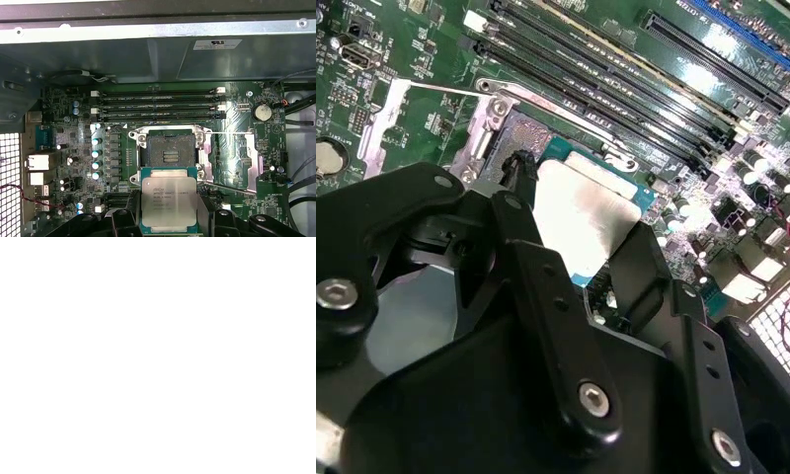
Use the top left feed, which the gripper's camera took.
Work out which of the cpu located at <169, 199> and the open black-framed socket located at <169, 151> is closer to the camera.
The cpu
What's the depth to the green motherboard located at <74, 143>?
24.6 centimeters
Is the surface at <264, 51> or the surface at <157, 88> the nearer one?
The surface at <264, 51>
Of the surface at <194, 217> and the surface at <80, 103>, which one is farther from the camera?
The surface at <80, 103>
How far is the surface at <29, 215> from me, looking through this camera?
21.8 centimeters
